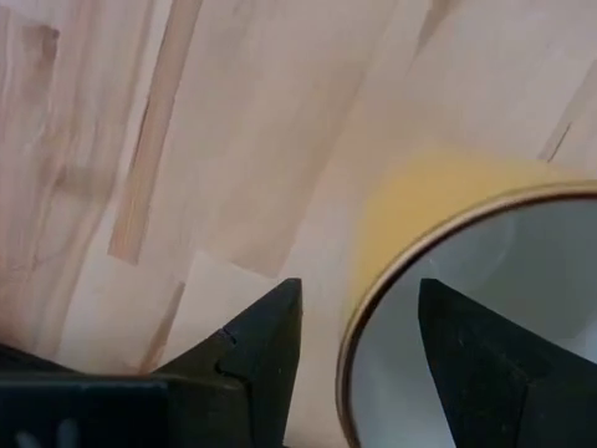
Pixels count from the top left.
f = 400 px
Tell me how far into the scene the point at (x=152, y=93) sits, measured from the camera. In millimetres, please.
190 millimetres

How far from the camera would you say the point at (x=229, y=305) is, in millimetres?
221 millimetres

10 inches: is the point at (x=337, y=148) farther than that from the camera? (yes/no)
No

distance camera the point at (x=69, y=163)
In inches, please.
8.1 inches

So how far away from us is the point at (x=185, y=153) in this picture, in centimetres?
19.7 centimetres

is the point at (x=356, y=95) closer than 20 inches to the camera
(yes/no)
Yes

